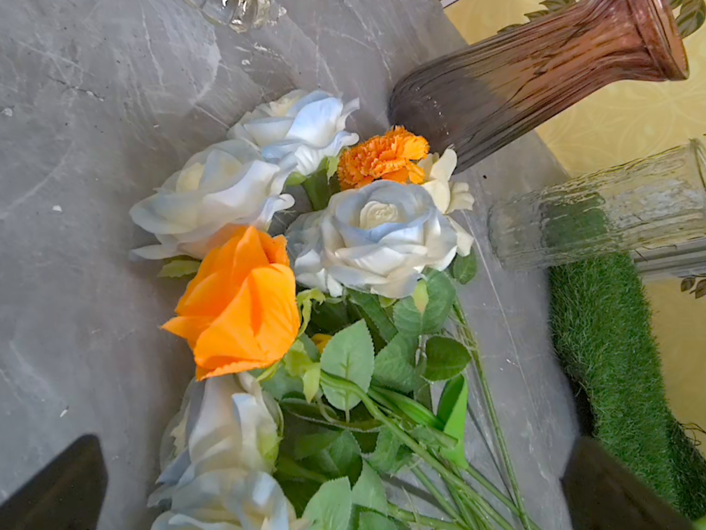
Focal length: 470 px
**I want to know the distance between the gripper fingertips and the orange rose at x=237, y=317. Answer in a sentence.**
Distance from the claw tips to the orange rose at x=237, y=317 is estimated at 11.2 cm.

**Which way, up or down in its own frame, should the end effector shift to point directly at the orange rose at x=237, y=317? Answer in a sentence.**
In the end effector's frame, pointing straight at the orange rose at x=237, y=317 requires the gripper to move down.

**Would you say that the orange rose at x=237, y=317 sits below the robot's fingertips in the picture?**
No.

